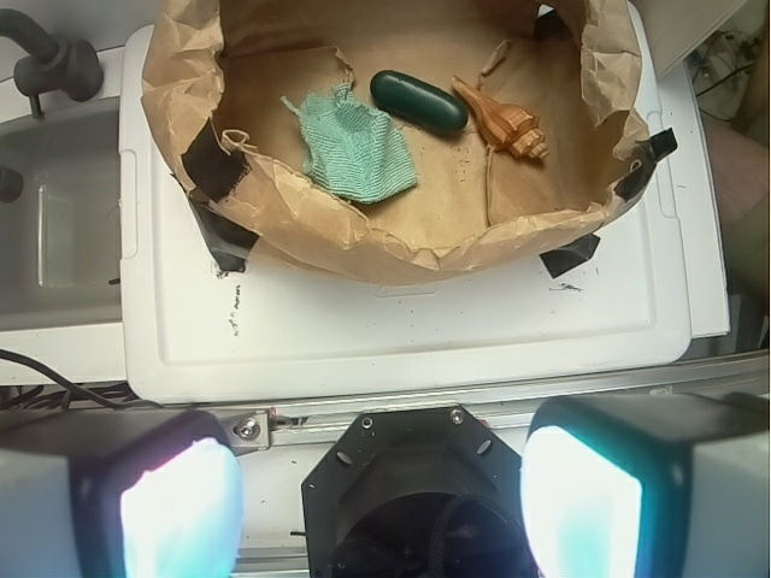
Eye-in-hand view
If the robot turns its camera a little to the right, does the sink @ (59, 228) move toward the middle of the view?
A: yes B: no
B
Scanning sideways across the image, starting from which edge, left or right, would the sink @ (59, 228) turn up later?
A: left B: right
B
